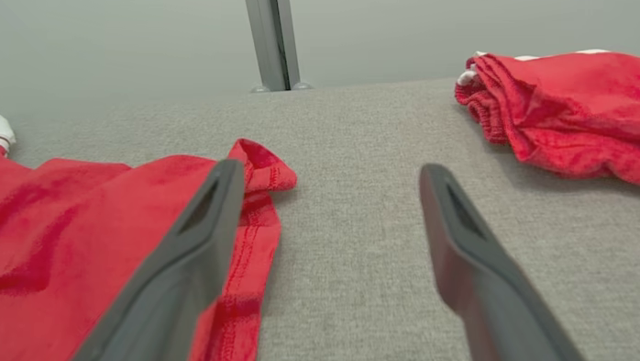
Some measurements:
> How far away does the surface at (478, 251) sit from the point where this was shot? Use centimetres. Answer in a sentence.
The depth of the surface at (478, 251) is 8.4 cm.
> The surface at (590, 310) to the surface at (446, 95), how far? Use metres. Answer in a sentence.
A straight line from the surface at (590, 310) to the surface at (446, 95) would be 0.231 m long.
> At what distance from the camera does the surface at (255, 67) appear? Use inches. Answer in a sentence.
From where the picture was taken, the surface at (255, 67) is about 28.4 in away.
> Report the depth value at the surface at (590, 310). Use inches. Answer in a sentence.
In camera coordinates, the surface at (590, 310) has a depth of 7.7 in.
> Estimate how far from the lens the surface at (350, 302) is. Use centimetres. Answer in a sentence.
Relative to the camera, the surface at (350, 302) sits at a depth of 21.2 cm.
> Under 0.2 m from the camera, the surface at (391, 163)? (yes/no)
No.
